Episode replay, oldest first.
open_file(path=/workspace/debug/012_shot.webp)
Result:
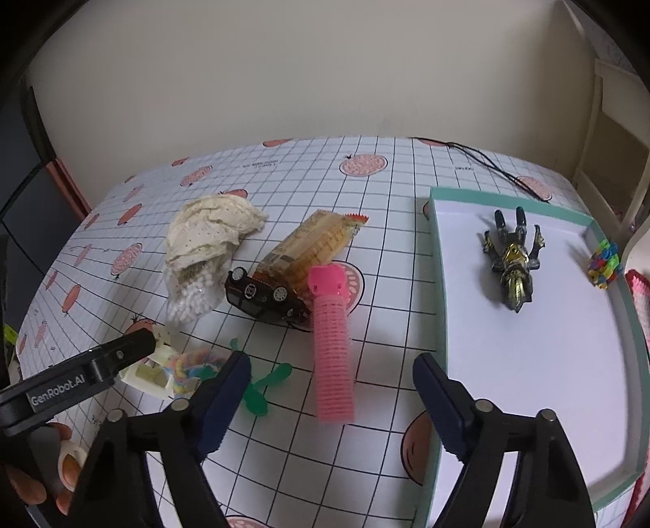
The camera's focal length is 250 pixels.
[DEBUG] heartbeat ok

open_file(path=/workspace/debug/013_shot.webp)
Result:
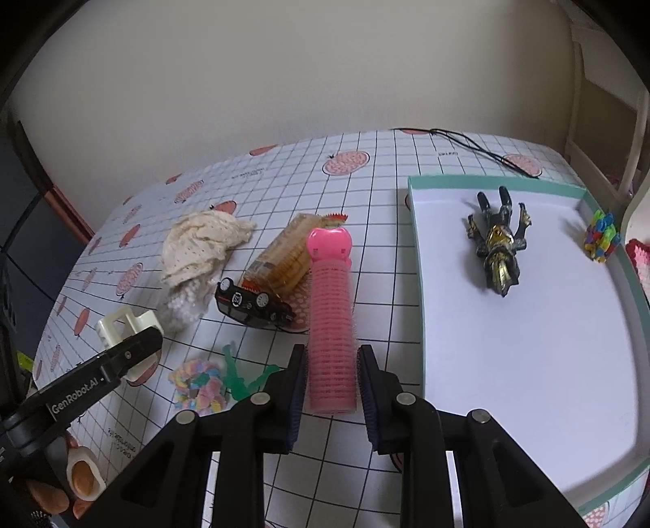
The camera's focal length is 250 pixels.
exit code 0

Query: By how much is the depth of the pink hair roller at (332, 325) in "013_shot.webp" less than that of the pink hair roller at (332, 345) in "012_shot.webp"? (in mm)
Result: 26
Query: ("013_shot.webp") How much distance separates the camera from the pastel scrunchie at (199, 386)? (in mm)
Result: 148
